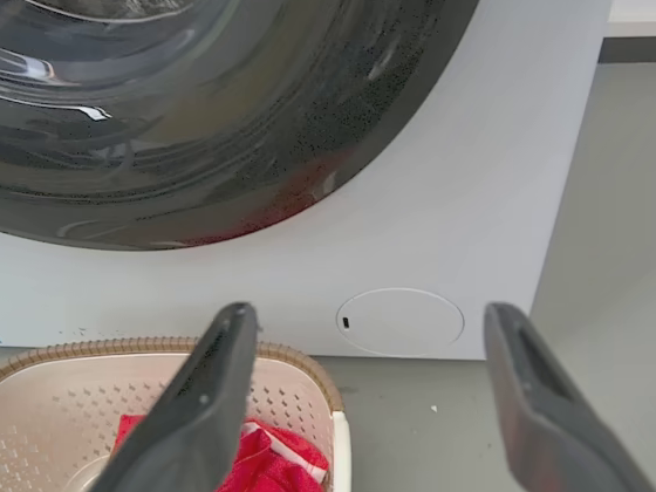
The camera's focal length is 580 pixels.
Of the two, the surface at x=539, y=390 and the surface at x=185, y=191, the farther is the surface at x=185, y=191.
Along the camera's viewing axis, the surface at x=292, y=335 is 56.0 centimeters out.
From the surface at x=374, y=9 to the surface at x=498, y=12 it is 7.4 centimeters.
Comparing the surface at x=211, y=202 and the surface at x=374, y=9, the more distant object is the surface at x=211, y=202.
The surface at x=293, y=166 is at a depth of 35.4 centimeters.
The surface at x=498, y=12 has a depth from the camera of 30.8 centimeters.
A straight line from the surface at x=293, y=166 to the surface at x=185, y=191 would be 7.8 centimeters long.
